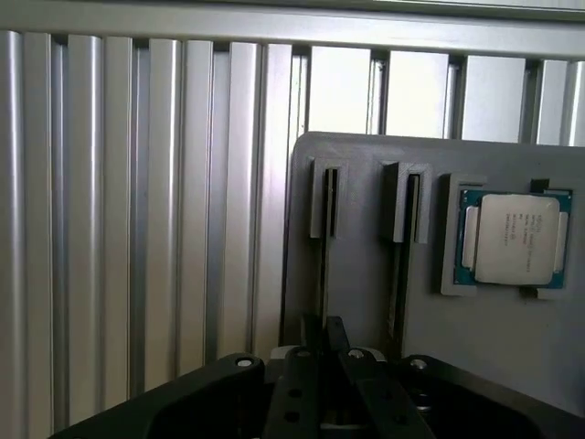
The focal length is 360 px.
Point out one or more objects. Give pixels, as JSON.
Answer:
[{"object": "ram", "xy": [322, 266]}]

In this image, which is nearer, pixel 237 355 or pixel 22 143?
pixel 237 355

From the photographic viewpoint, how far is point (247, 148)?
0.605 feet

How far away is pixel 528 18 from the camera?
7.22 inches

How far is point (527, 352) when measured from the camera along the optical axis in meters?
0.184

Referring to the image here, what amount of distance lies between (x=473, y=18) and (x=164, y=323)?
0.226m

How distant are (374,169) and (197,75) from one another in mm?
101

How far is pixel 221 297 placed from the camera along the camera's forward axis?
190mm

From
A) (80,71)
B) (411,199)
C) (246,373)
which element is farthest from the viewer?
(80,71)

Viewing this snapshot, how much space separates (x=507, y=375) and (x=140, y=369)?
194mm

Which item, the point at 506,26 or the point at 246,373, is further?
the point at 506,26

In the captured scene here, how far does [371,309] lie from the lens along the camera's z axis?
182 millimetres

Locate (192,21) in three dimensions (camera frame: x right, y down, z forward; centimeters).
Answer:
(-5.0, -10.1, 17.9)

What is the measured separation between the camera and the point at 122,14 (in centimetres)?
17.8

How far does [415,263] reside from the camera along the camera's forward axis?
0.591ft

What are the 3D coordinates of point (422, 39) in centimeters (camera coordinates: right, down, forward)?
(6.7, -9.4, 18.1)

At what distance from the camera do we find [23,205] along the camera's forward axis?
18.4 cm

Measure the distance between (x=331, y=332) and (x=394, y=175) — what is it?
0.244 feet
